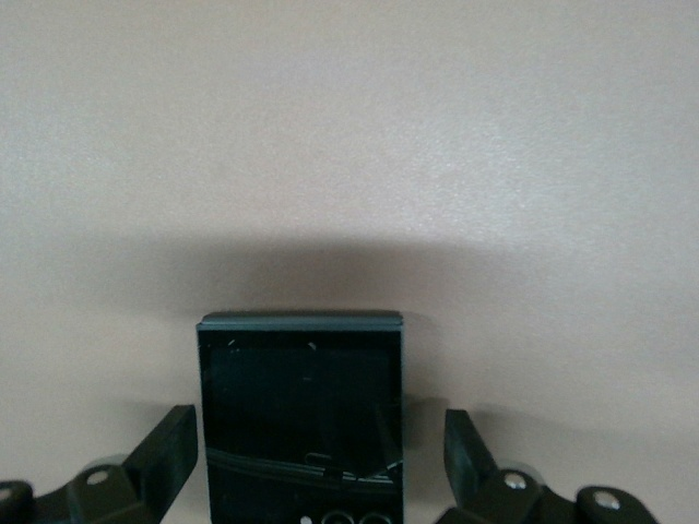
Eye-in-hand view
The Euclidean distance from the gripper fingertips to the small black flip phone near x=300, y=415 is 0.024 meters.
